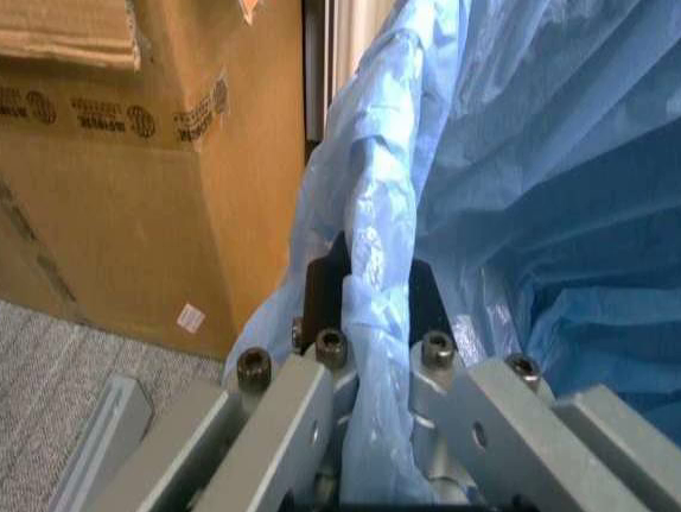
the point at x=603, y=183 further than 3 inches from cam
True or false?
true

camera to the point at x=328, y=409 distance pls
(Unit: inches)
3.3 inches or so.

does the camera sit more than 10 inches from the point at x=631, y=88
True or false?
false

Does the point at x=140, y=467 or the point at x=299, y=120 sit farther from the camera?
I'd go with the point at x=299, y=120.

